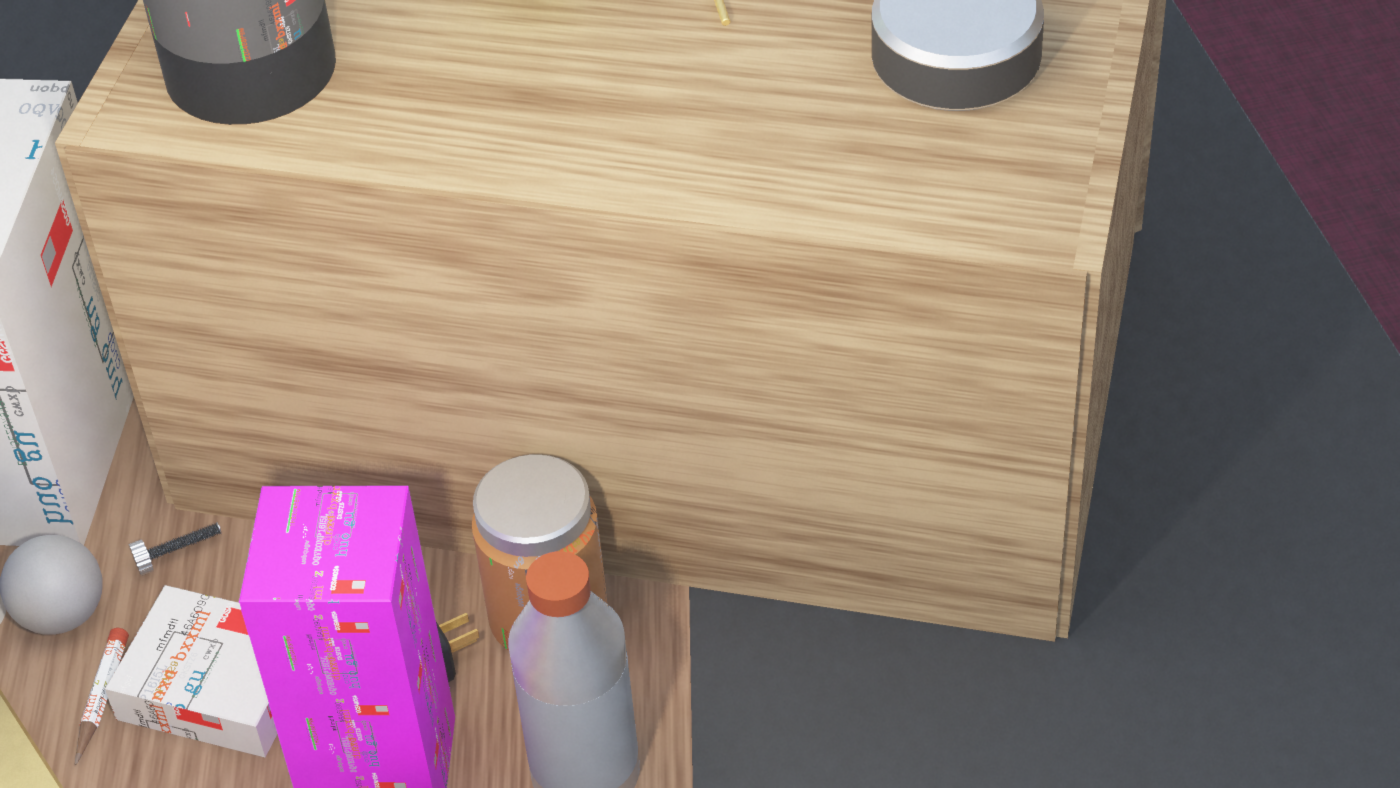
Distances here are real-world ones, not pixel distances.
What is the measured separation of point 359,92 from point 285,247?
3.42 inches

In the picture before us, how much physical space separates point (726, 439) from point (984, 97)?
8.74 inches

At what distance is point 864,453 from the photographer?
4.317ft

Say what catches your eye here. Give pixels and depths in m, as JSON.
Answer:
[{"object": "bottle", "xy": [573, 681], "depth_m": 1.249}, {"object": "jar", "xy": [529, 527], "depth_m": 1.330}]

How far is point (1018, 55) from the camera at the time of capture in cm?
125.2

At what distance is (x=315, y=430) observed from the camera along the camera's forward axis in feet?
4.610

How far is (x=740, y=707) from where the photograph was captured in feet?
4.512

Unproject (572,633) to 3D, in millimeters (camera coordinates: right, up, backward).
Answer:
(-61, -115, -1240)

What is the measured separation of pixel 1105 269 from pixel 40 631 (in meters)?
0.612

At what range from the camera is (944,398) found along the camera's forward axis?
1272mm

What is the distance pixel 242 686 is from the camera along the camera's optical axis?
1363mm

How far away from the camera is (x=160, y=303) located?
135.5cm

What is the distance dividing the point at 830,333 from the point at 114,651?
447mm

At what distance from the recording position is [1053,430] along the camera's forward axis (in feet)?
4.170

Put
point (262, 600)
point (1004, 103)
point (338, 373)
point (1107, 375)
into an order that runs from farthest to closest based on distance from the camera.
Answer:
point (1107, 375)
point (338, 373)
point (1004, 103)
point (262, 600)

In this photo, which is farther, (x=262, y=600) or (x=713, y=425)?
(x=713, y=425)

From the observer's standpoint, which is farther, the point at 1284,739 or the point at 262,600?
the point at 1284,739

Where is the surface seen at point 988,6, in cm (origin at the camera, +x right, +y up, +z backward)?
(14.2, 19.1, -127.0)
